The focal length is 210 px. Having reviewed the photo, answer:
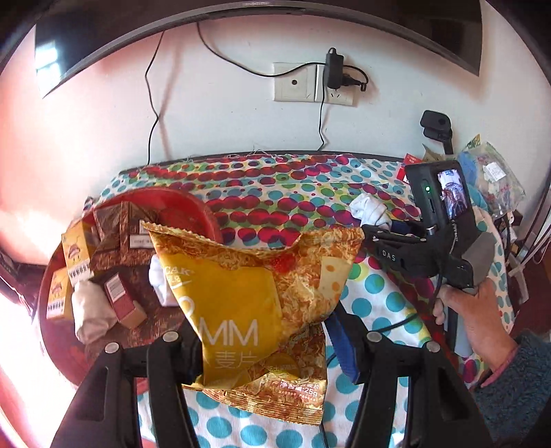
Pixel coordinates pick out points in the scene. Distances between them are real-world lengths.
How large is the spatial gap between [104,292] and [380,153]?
629 mm

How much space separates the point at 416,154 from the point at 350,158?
0.795 feet

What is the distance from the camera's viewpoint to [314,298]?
87mm

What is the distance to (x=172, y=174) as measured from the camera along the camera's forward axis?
0.40 metres

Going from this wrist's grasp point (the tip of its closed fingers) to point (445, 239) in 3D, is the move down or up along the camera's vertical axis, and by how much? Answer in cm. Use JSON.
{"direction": "up", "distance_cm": 3.3}

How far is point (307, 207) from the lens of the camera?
325 millimetres

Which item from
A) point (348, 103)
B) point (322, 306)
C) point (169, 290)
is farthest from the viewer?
point (348, 103)

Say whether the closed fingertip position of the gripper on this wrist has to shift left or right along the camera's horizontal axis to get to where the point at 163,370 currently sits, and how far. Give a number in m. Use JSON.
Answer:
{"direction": "left", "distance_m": 0.036}

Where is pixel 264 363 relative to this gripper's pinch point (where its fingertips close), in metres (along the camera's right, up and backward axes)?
(-0.003, -0.026, 0.041)

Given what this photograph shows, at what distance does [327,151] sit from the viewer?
0.45 meters

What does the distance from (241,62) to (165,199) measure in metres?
0.30

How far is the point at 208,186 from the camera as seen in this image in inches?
14.37

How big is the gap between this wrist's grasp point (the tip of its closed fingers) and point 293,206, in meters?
0.22

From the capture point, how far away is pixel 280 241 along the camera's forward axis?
28.2 centimetres

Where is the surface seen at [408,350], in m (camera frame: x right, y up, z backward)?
(0.056, -0.046, -0.064)

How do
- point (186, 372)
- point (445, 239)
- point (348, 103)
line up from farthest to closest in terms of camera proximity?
1. point (348, 103)
2. point (445, 239)
3. point (186, 372)

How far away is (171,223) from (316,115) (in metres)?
0.36

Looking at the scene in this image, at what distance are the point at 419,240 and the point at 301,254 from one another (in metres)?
0.17

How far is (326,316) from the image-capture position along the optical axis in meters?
0.09

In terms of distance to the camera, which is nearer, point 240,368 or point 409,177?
point 240,368

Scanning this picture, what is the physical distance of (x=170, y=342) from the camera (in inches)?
2.69

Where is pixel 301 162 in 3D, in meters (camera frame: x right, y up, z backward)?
(0.061, 0.157, -0.415)

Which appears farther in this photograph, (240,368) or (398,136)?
(398,136)

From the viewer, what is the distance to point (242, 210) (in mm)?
323

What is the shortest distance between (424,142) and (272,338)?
24.37 inches

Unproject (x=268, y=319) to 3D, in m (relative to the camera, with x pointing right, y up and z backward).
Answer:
(-0.001, -0.032, -0.078)

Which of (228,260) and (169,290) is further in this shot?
(169,290)
